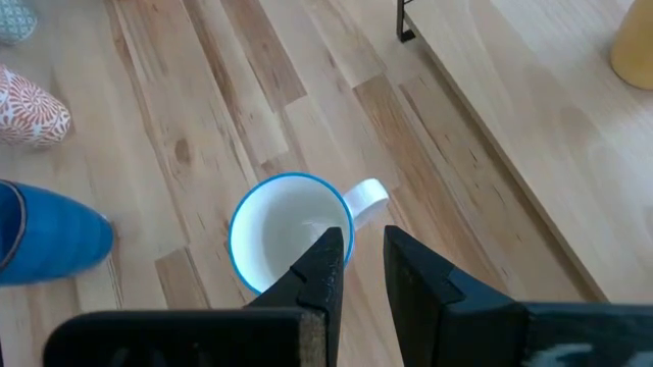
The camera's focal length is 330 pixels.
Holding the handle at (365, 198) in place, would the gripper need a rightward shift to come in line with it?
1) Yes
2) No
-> 1)
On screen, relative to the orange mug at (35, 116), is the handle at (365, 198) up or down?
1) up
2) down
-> 2)
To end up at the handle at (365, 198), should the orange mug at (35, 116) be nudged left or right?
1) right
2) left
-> 1)
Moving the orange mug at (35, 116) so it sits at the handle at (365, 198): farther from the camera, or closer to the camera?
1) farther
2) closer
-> 2)
